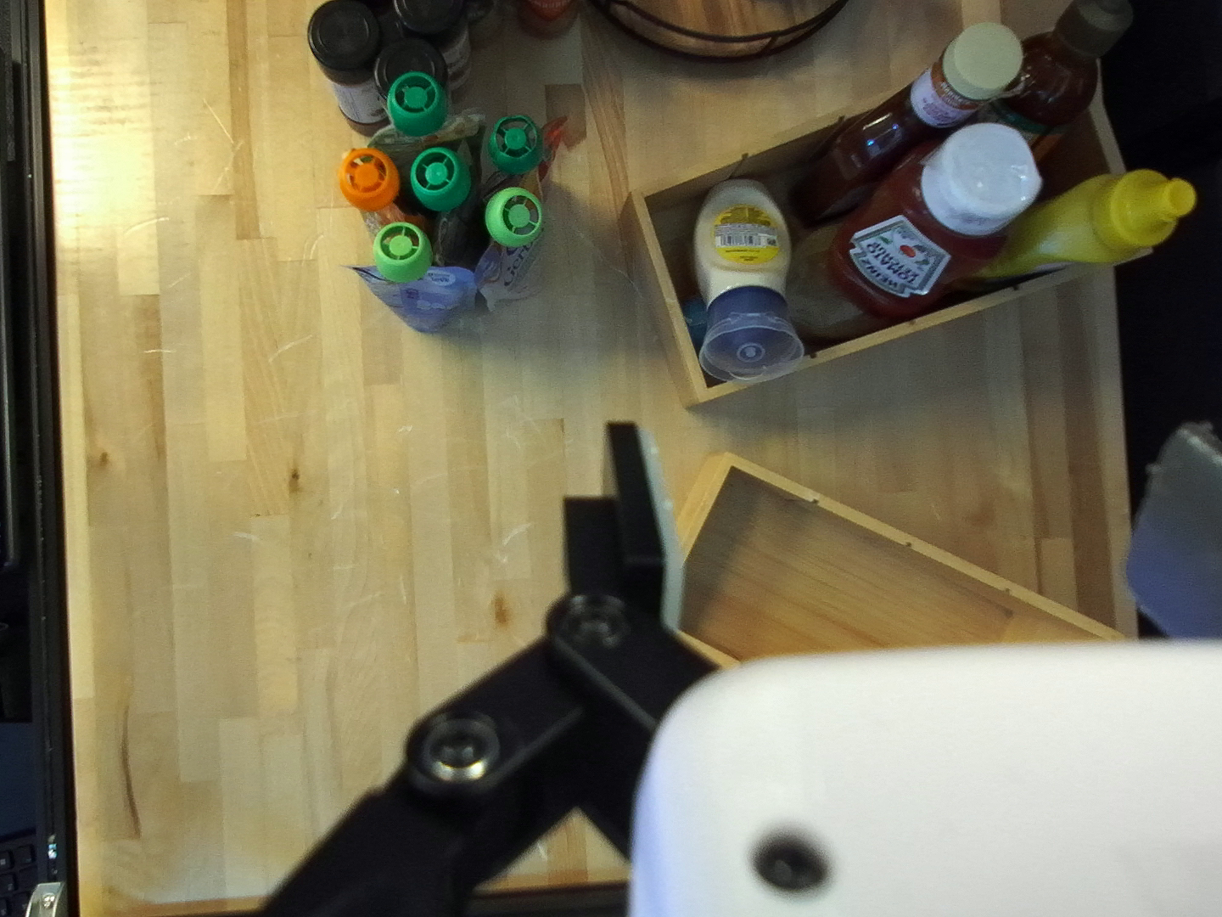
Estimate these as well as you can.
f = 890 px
dist the yellow squeeze bottle @ column 1092, row 220 to the red bottle @ column 896, row 255 (meters): 0.098
distance camera to the red bottle @ column 896, row 255 (meters): 0.520
the red bottle @ column 896, row 255 width (real) (meters): 0.071
further back: the yellow squeeze bottle @ column 1092, row 220 or the pale squeeze bottle @ column 742, row 245: pale squeeze bottle
